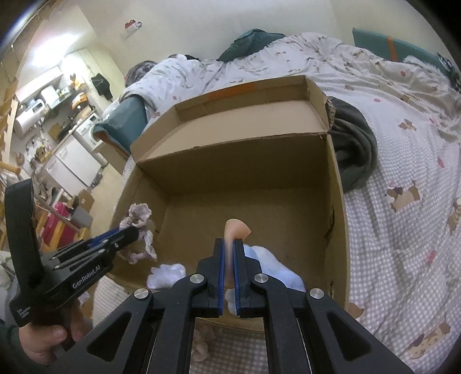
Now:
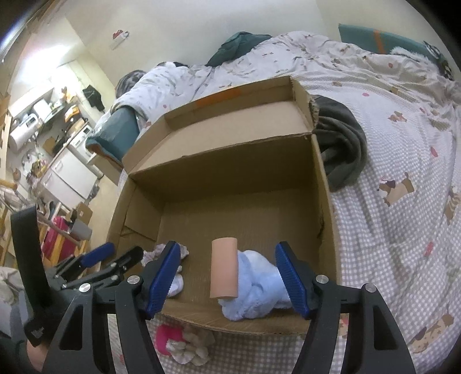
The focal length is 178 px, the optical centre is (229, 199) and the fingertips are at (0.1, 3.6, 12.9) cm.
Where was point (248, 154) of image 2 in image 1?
[261, 150]
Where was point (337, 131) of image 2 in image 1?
[349, 134]
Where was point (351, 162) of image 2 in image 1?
[362, 166]
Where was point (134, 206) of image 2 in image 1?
[140, 195]
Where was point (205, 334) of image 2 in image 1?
[206, 330]
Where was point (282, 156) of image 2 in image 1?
[295, 153]
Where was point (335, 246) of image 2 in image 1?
[348, 246]
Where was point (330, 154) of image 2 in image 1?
[342, 156]
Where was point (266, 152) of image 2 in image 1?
[280, 148]
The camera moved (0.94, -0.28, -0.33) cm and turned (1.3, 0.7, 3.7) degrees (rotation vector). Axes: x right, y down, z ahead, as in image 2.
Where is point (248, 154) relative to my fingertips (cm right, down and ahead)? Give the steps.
Match in image 1: (261, 150)
Lens distortion: small
With the camera's turn undone = (261, 150) rotated by (-1.3, -0.7, -3.7) degrees = (256, 153)
Shift in x = 256 - 248 = 8 px, too small to triangulate
Depth by eye ≈ 20.3 cm
Right of the camera = (x - centre x) × depth / focal length = (248 - 229) × 20.3 / 178 = 2.2 cm
Down from the camera = (y - centre y) × depth / focal length = (154 - 199) × 20.3 / 178 = -5.1 cm
From the fingertips = (right, down, depth) - fingertips = (2.2, -5.1, 20.3) - (0.1, 3.6, 12.9) = (2.1, -8.7, 7.4) cm
Would closing now pinch that exact spot? no
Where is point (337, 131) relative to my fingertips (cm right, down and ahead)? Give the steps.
Match in image 1: (349, 134)
Lens distortion: too large to triangulate
Depth by eye ≈ 21.7 cm
Right of the camera ≈ 16.3 cm
Down from the camera ≈ -10.2 cm
From the fingertips = (right, down, depth) - fingertips = (16.3, -10.2, 21.7) - (0.1, 3.6, 12.9) = (16.2, -13.8, 8.8) cm
Would closing now pinch that exact spot? no
